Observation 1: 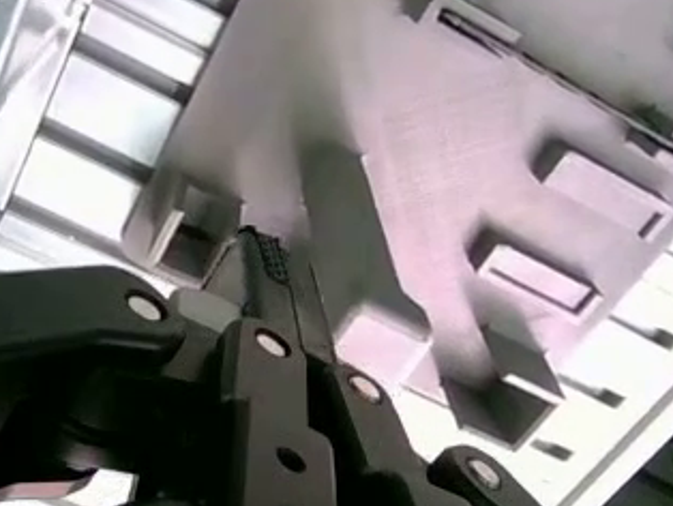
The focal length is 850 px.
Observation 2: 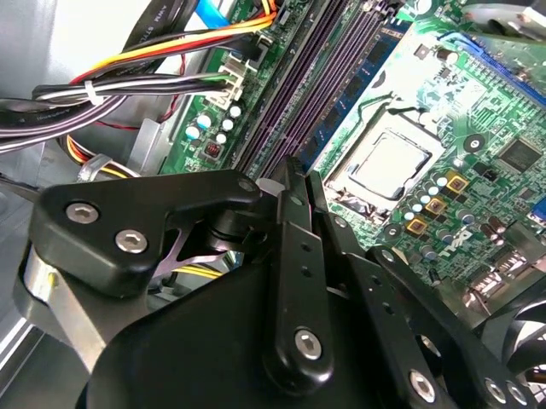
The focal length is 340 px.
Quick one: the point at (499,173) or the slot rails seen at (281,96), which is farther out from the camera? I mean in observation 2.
the point at (499,173)
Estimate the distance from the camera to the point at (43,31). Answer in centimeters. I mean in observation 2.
about 18.6 cm
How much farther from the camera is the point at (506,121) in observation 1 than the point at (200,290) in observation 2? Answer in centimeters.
29.5 cm
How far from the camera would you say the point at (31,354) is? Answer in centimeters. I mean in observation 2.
about 19.6 cm
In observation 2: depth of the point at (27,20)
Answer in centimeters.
about 18.3 cm
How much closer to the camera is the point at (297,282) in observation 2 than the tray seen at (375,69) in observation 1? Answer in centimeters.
27.6 cm
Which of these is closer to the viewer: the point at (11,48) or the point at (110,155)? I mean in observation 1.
the point at (11,48)
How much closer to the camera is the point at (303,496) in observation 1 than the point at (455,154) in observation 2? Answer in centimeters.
11.5 cm
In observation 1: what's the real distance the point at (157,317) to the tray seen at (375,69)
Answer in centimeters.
about 25.5 cm
